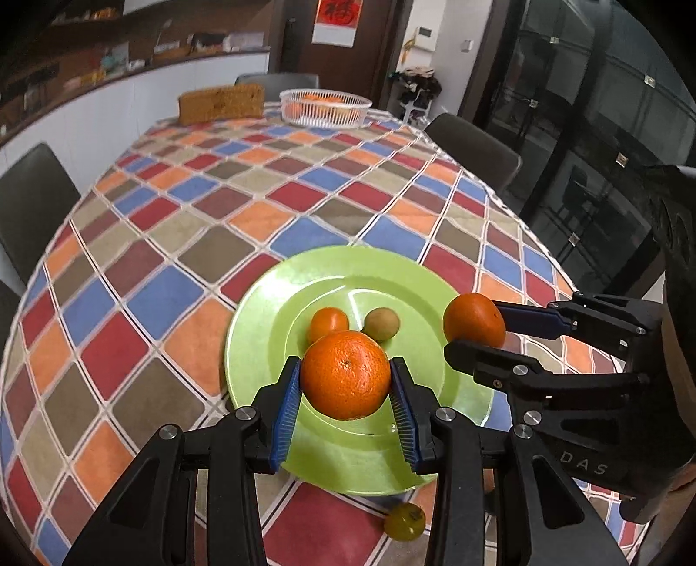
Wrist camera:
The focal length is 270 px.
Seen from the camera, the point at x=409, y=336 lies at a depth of 9 in.
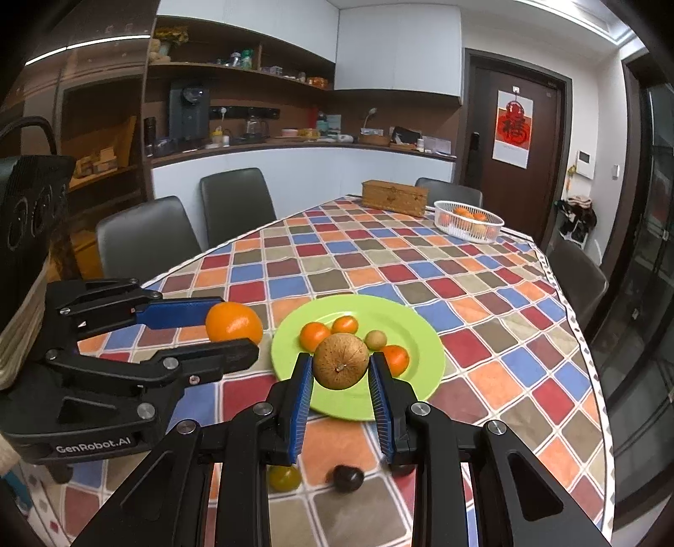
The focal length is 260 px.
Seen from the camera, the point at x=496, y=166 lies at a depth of 70 in.
